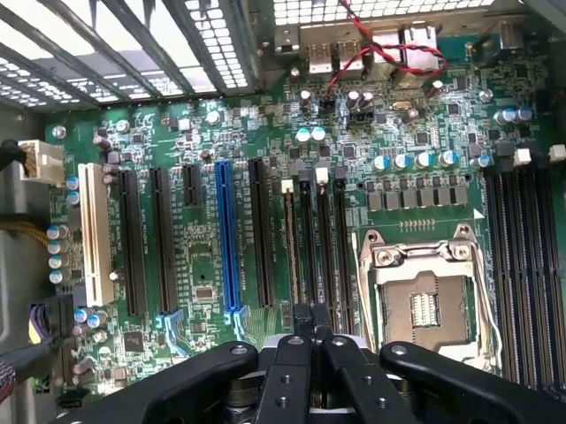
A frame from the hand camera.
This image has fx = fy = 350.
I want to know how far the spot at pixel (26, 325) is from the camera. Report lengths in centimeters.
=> Approximately 20.2 centimeters.
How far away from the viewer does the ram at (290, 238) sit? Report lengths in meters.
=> Close to 0.214 meters.
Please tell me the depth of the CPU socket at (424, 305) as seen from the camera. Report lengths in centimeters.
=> Looks like 21.1 centimeters.
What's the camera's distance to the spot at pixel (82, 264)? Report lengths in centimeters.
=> Approximately 22.0 centimeters.
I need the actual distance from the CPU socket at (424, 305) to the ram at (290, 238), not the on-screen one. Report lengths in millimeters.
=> That's roughly 91 millimeters.
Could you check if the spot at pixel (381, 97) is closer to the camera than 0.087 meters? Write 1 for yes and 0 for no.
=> 0
